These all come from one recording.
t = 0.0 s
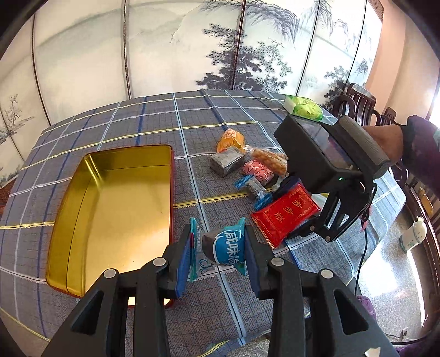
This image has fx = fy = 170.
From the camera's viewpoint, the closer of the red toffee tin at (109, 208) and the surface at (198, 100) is the red toffee tin at (109, 208).
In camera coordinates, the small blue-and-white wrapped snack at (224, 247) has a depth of 0.102m.
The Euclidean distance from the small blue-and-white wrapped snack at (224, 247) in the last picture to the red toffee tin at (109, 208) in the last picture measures 0.222m.
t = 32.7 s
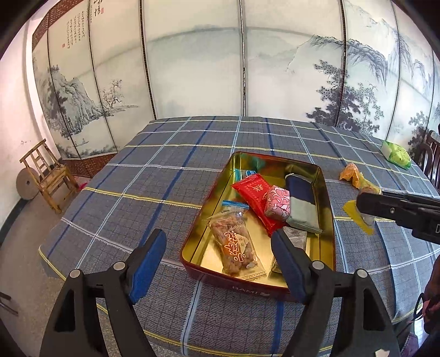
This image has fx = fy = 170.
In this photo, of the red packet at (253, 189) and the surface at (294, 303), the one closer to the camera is the surface at (294, 303).
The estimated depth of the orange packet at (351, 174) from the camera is 0.298m.
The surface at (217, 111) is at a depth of 0.798m.
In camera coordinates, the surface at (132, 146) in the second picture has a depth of 0.506m.
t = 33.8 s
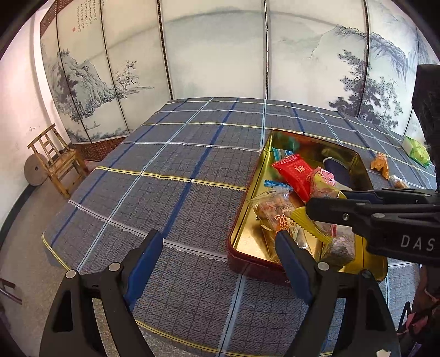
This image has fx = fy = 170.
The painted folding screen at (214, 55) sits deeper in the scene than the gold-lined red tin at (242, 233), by 0.411m.
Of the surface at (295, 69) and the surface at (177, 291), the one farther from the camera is the surface at (295, 69).
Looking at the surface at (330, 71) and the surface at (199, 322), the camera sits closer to the surface at (199, 322).
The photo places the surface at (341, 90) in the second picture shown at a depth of 0.571m.
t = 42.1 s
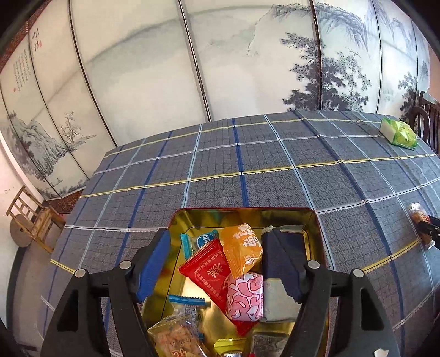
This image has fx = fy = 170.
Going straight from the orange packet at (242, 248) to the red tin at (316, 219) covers 0.089m.
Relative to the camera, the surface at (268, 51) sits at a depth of 0.459m.
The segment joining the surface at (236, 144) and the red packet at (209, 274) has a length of 0.311m.
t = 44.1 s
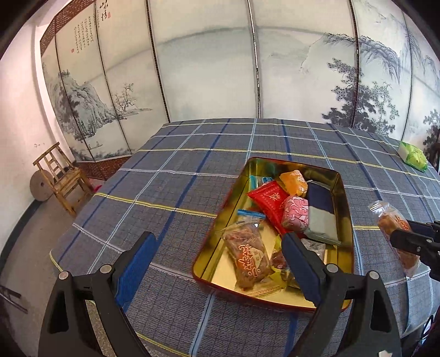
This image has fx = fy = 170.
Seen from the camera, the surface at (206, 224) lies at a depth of 0.266m.
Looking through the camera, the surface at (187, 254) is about 0.227m away.
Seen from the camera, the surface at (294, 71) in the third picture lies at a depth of 0.577m.
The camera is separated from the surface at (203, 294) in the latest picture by 0.179m.
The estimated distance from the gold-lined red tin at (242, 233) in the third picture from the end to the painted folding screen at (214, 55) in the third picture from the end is 0.784m.
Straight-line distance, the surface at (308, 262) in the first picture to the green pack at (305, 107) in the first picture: 0.517m.
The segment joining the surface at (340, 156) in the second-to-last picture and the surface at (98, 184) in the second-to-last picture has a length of 0.634m.
